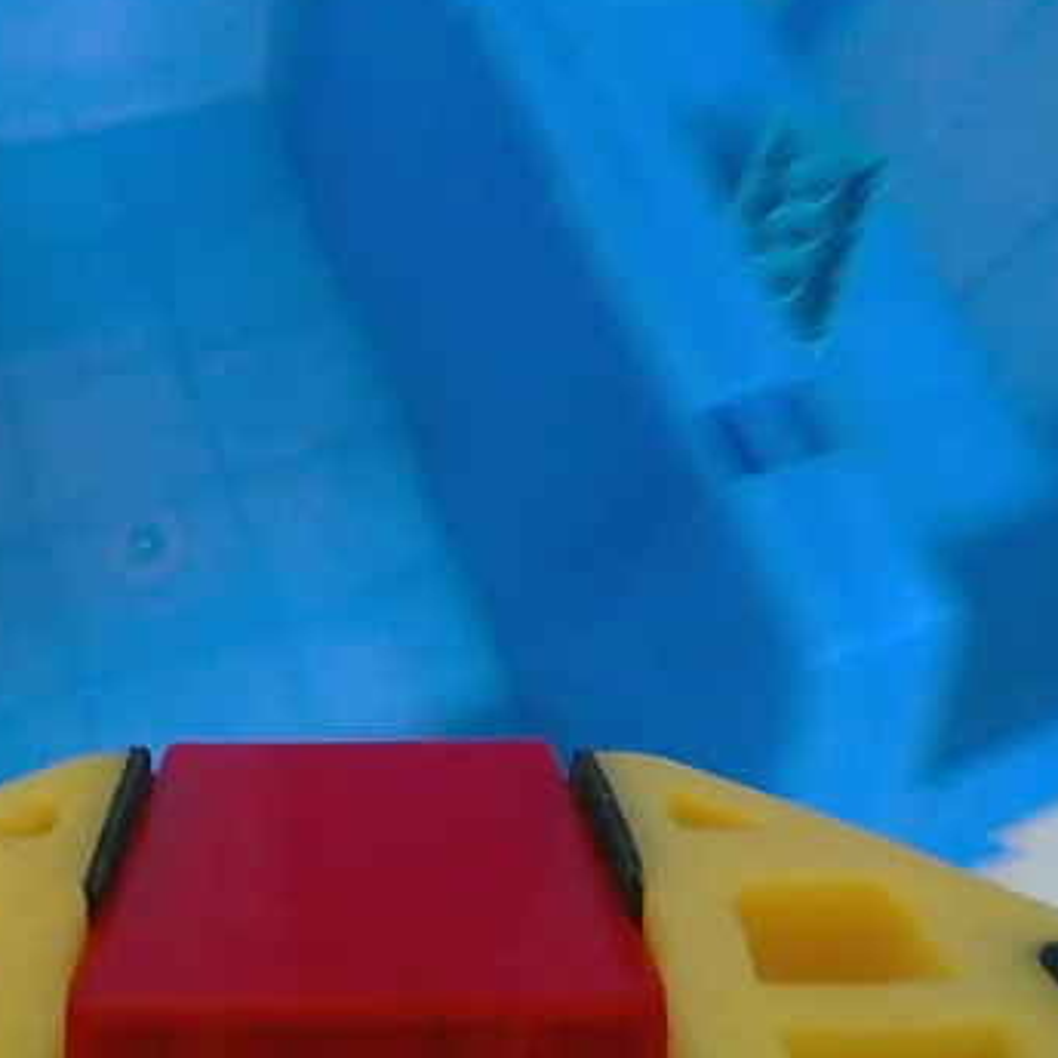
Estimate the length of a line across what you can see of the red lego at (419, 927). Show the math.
Physical size ≈ 3.0 cm
Edges: (93, 927), (638, 927)
Apparent size = 638 - 93 = 545 px
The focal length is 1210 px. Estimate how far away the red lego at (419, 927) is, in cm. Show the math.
Depth = focal length × physical size / apparent size = 1210 × 3.0 / 545 = 6.7 cm
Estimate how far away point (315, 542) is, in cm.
26.4
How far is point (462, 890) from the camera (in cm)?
6.8
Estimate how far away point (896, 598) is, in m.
0.157
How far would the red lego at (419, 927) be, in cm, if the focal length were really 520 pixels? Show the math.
Depth = focal length × physical size / apparent size = 520 × 3.0 / 545 = 2.9 cm
